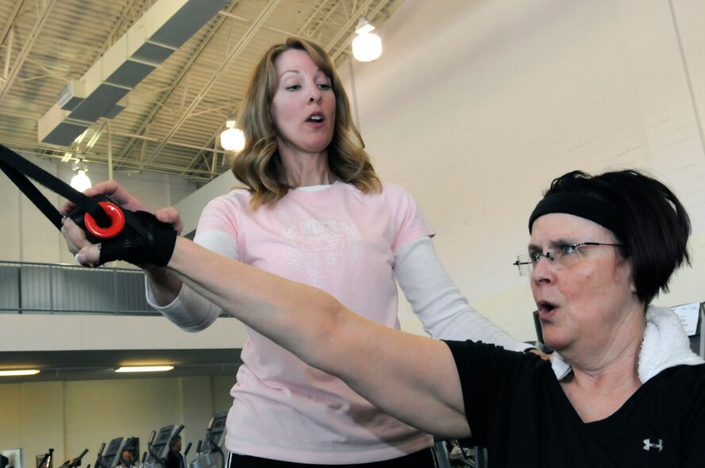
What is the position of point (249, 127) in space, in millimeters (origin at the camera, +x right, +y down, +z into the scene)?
(-237, -246, 1737)

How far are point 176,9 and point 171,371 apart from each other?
9.11 metres

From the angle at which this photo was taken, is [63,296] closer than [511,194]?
No

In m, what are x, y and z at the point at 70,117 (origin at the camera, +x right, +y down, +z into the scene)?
(-4.05, -1.68, 10.80)

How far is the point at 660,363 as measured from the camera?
124 cm

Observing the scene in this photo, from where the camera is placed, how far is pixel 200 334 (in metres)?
12.4

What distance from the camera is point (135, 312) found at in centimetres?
1200

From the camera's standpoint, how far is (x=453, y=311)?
63.0 inches

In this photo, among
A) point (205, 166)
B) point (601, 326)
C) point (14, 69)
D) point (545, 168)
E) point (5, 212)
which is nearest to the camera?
point (601, 326)

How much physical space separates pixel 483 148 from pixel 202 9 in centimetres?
385

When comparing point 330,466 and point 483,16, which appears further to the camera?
point 483,16

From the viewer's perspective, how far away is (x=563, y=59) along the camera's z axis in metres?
8.77

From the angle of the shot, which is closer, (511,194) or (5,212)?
(511,194)

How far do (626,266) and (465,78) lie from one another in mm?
9125

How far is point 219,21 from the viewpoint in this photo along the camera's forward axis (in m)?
12.0

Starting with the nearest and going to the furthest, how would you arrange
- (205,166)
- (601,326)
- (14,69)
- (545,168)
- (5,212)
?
(601,326), (545,168), (14,69), (5,212), (205,166)

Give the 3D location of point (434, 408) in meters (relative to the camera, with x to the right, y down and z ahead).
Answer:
(0.14, 0.31, 1.33)

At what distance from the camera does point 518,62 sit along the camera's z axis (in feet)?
30.7

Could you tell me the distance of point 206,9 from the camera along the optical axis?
8531mm

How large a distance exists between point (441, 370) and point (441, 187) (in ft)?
29.4

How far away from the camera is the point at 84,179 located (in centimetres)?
1191

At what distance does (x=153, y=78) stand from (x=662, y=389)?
1297 cm

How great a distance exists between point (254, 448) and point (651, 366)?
72 centimetres
